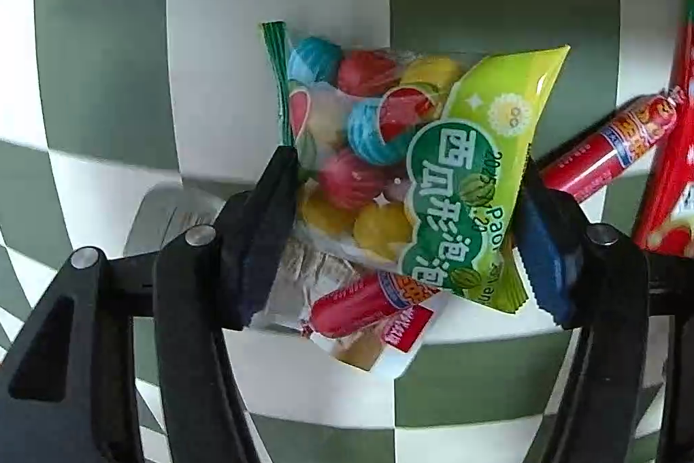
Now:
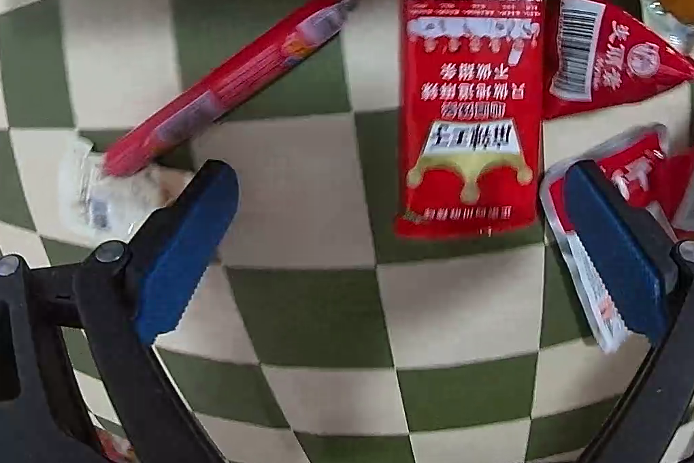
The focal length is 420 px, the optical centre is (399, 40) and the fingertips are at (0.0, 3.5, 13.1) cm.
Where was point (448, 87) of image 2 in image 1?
out of view
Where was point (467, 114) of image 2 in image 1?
out of view
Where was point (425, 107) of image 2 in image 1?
[686, 169]
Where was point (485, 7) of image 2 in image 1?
out of view
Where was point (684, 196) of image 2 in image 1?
out of view
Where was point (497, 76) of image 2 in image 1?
out of view
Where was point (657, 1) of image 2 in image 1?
out of view
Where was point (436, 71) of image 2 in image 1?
out of view
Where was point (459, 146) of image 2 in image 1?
out of view
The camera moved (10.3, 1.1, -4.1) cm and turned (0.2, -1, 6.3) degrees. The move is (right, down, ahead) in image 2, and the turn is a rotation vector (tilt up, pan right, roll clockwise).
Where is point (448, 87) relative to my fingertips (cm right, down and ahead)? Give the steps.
Match in image 1: out of view, so can't triangulate
Depth ≈ 16.0 cm
Right of the camera = (x - centre x) * depth / focal length = (448 - 399) * 16.0 / 420 = 1.9 cm
Down from the camera = (y - centre y) * depth / focal length = (87 - 40) * 16.0 / 420 = 1.8 cm
From the fingertips = (right, down, depth) - fingertips = (1.9, 1.8, 16.0) - (0.0, 3.5, 13.1) = (1.9, -1.7, 2.9) cm
Between the fingers? no
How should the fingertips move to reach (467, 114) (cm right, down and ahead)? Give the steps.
Match in image 1: out of view, so can't triangulate
Depth ≈ 16.0 cm
Right of the camera = (x - centre x) * depth / focal length = (467 - 399) * 16.0 / 420 = 2.6 cm
Down from the camera = (y - centre y) * depth / focal length = (114 - 40) * 16.0 / 420 = 2.8 cm
From the fingertips = (right, down, depth) - fingertips = (2.6, 2.8, 16.0) - (0.0, 3.5, 13.1) = (2.6, -0.7, 2.9) cm
Between the fingers? no
